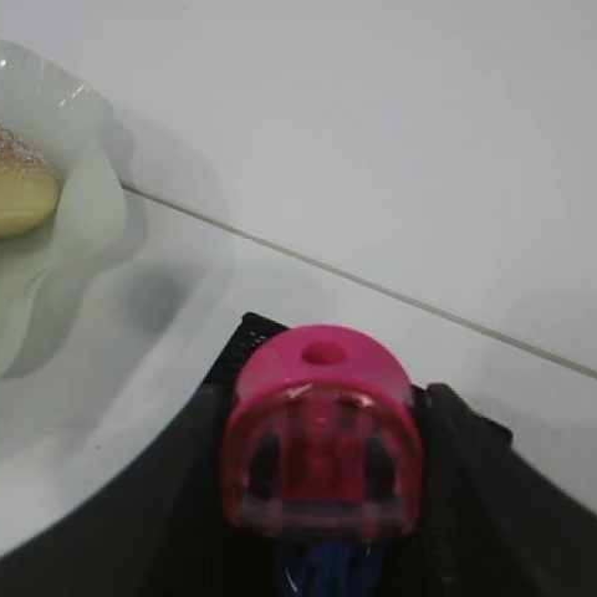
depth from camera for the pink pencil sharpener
Estimated at 98 millimetres.

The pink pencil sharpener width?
About 32 millimetres, judging by the image.

